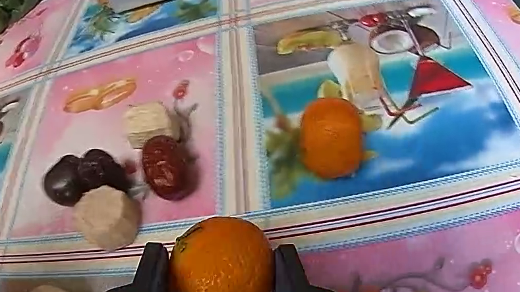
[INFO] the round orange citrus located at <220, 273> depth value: 107 millimeters
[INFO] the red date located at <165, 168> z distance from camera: 175 millimeters
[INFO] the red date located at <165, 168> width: 22 millimeters
